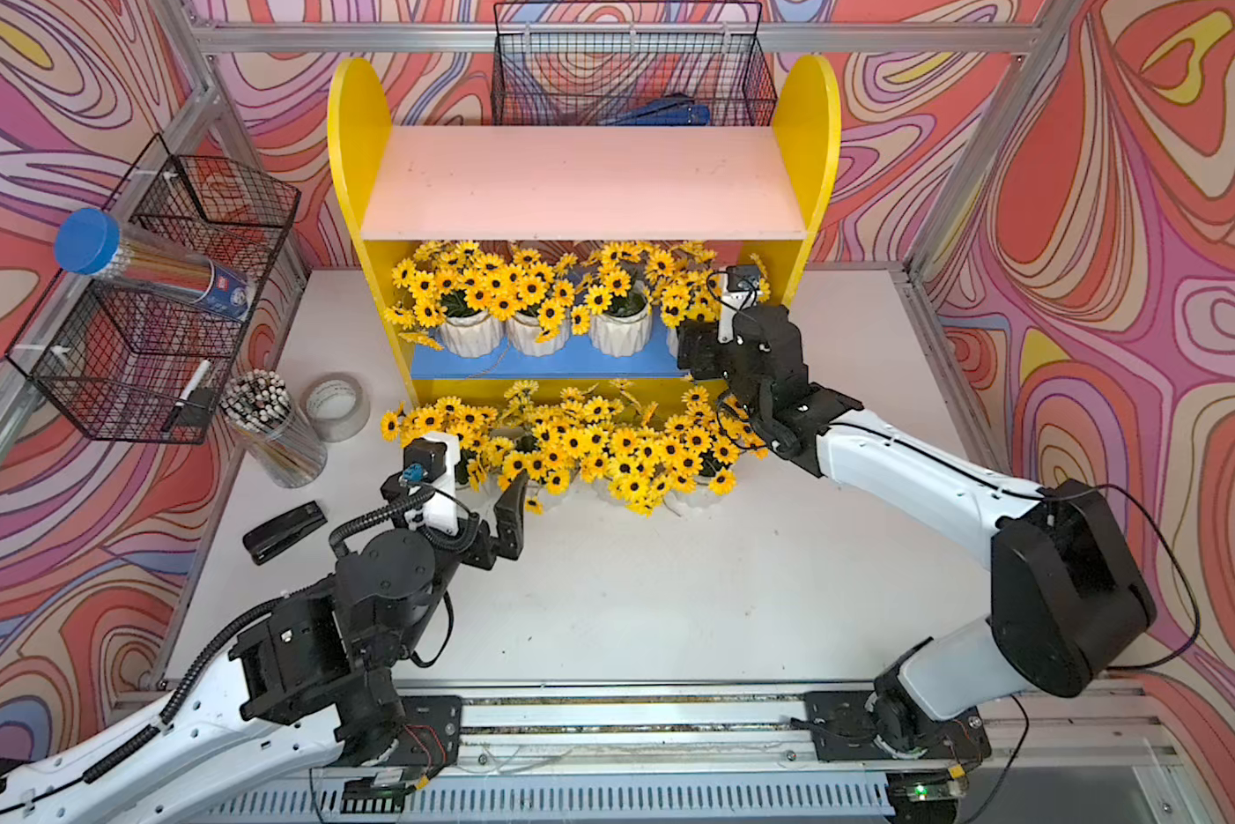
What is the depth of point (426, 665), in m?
0.571
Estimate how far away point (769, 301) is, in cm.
80.9
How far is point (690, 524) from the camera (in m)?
0.920
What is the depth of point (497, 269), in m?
0.816
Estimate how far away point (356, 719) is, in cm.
64.1
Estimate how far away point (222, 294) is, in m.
0.758
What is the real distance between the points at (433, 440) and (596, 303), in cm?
31.4
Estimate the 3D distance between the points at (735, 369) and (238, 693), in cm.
51.7
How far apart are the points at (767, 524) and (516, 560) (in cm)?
44.3
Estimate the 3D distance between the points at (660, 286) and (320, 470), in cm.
56.7
